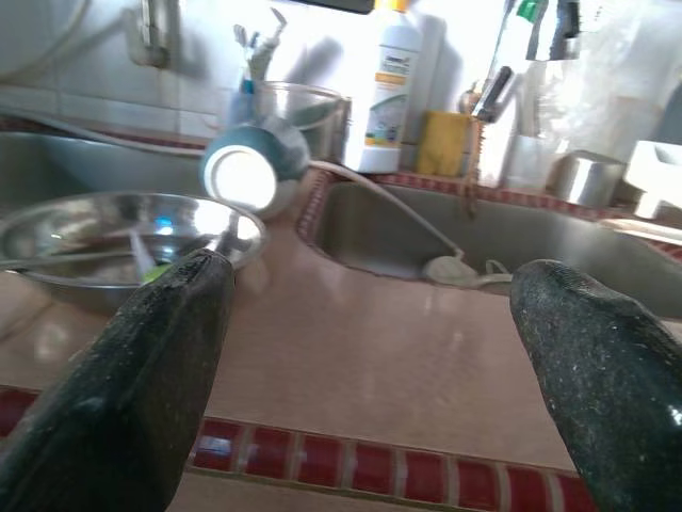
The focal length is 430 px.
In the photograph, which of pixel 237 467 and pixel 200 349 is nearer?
pixel 200 349

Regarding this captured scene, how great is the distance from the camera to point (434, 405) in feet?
0.62

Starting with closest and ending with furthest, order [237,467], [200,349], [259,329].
[200,349]
[237,467]
[259,329]

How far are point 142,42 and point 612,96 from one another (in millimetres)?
599

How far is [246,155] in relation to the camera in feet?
1.08

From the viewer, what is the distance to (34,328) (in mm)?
202

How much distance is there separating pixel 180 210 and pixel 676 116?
64.7 cm

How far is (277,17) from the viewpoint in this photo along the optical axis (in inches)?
20.97

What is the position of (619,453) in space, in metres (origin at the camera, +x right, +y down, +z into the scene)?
(0.043, 0.031, 0.066)

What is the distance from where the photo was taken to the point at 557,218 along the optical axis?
0.60m

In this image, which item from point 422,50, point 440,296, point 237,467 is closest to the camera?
point 237,467

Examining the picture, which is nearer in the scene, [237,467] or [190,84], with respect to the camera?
[237,467]

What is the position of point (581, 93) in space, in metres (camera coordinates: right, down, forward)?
(0.284, -0.189, 0.508)

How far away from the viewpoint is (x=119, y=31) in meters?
0.62

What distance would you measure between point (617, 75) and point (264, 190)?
447mm

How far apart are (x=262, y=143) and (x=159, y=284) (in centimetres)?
27.6

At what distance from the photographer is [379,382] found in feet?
0.65

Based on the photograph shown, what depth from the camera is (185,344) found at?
0.07m

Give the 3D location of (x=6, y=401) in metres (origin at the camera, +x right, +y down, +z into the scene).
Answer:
(-0.127, 0.056, 0.163)

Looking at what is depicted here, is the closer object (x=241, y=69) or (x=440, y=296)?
(x=440, y=296)

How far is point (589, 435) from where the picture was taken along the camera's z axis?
0.07 metres

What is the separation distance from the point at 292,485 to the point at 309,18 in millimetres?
607

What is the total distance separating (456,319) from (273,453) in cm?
14.3
